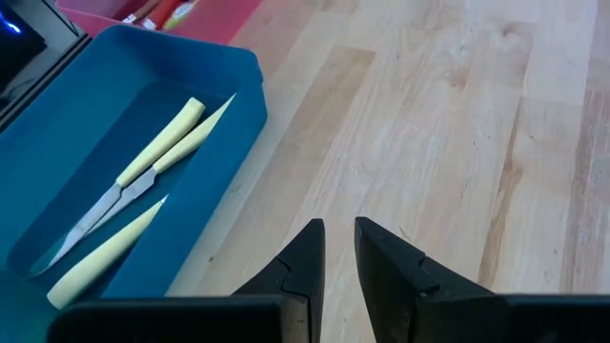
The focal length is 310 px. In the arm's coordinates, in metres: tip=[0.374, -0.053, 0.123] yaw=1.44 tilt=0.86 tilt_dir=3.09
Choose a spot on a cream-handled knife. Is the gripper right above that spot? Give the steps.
Cream-handled knife: pixel (90, 268)
Spot straight below the gripper: (340, 288)
Offset right in the picture ≈ -0.198 m
Offset up in the picture ≈ 0.017 m
Picture right, in the arm's axes = (cos(yaw), sin(yaw)) = (cos(1.44), sin(1.44)) = (0.130, 0.991)
Picture up, in the arm's axes = (-sin(yaw), cos(yaw)) = (-0.991, 0.130)
Move = offset right × picture right + offset up × picture up = -0.198 × (0.130, 0.991) + 0.017 × (-0.991, 0.130) = (-0.043, -0.194) m
Goal = tip + move = (0.374, -0.053) + (-0.043, -0.194) = (0.331, -0.247) m
Length of the move = √((-0.043)² + (-0.194)²) = 0.199 m
Lined up (within 0.02 m)? 0.199 ≥ 0.02, so no
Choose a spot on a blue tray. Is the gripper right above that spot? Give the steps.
Blue tray: pixel (124, 89)
Spot straight below the gripper: (340, 288)
Offset right in the picture ≈ -0.225 m
Offset up in the picture ≈ 0.211 m
Picture right, in the arm's axes = (cos(yaw), sin(yaw)) = (cos(1.44), sin(1.44)) = (0.130, 0.991)
Picture up, in the arm's axes = (-sin(yaw), cos(yaw)) = (-0.991, 0.130)
Move = offset right × picture right + offset up × picture up = -0.225 × (0.130, 0.991) + 0.211 × (-0.991, 0.130) = (-0.238, -0.196) m
Goal = tip + move = (0.374, -0.053) + (-0.238, -0.196) = (0.136, -0.249) m
Length of the move = √((-0.238)² + (-0.196)²) = 0.308 m
Lined up (within 0.02 m)? 0.308 ≥ 0.02, so no
